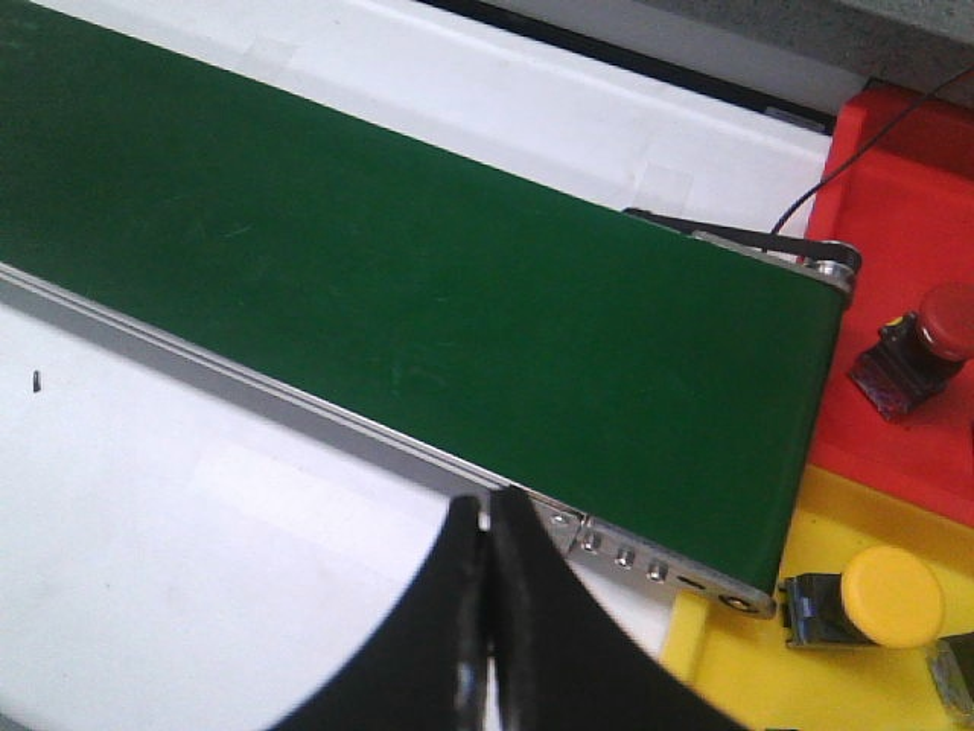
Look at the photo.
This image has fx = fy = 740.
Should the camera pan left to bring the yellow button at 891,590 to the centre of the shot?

No

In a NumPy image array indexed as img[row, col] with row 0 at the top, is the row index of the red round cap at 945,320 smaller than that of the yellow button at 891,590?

Yes

